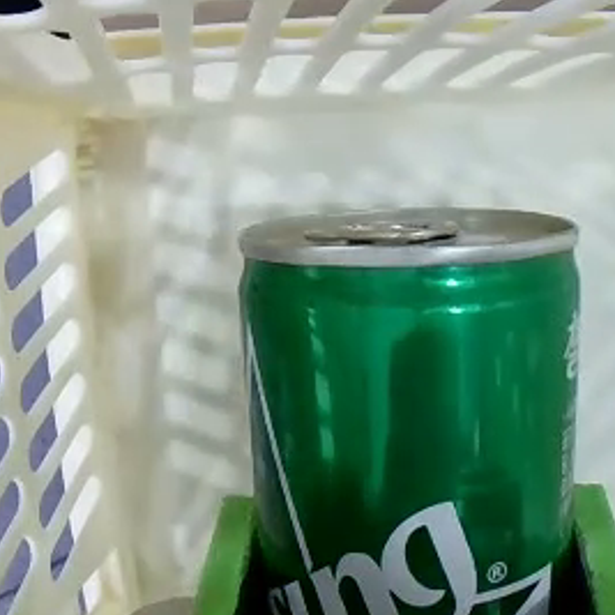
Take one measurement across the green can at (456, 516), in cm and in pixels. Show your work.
Physical size ≈ 4.7 cm
Edges: (259, 523), (569, 513)
Size in the image = √((569 − 259)² + (523 − 513)²) = 310 px
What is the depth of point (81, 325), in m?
0.161
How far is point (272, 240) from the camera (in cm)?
11.3
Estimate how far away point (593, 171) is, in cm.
16.5
